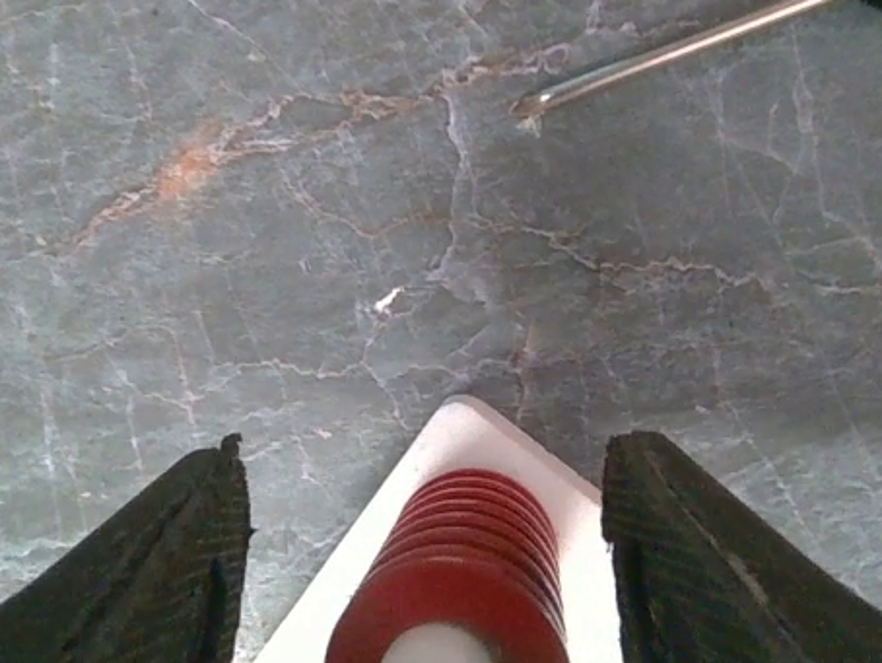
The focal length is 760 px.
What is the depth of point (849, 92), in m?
0.15
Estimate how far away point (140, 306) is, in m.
0.17
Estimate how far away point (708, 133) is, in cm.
15.2
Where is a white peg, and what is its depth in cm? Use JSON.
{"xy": [440, 662], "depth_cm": 8.3}
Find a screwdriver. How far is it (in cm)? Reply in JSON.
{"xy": [719, 34], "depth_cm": 14.9}
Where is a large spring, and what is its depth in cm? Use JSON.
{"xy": [453, 595], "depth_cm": 8.7}
